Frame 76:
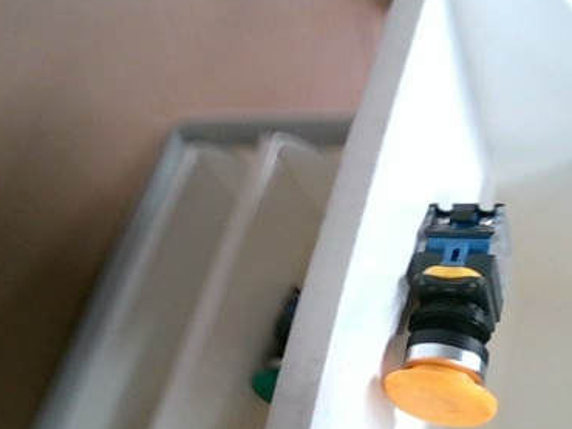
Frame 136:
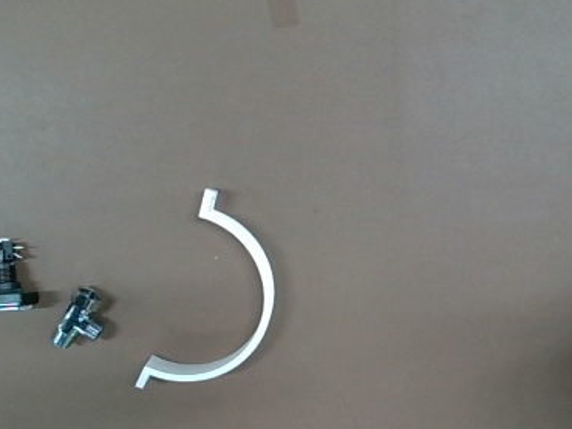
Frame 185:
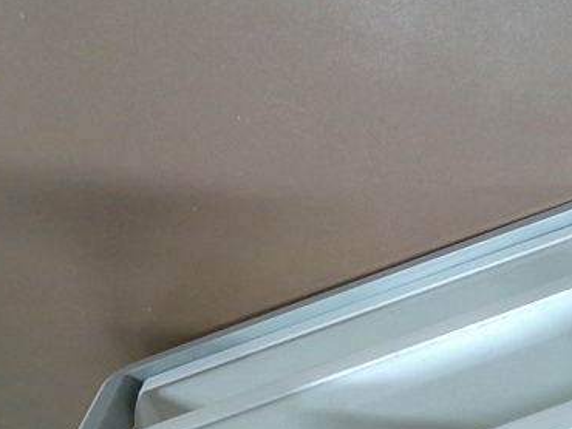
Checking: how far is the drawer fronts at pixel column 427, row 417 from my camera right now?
9.1 inches
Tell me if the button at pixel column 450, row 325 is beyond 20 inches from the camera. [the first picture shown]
no
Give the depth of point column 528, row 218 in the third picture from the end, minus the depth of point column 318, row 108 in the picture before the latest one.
-7.9 inches
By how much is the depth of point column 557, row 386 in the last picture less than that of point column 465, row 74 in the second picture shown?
11.4 inches
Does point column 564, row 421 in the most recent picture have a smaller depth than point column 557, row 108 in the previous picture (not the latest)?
yes
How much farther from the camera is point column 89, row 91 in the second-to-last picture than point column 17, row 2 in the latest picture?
10.3 inches
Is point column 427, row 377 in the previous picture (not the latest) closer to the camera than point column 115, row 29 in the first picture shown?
no
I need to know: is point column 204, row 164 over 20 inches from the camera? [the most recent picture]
no
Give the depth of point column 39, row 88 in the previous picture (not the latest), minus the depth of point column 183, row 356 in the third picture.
9.2 inches
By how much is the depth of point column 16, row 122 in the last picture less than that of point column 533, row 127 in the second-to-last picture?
9.1 inches
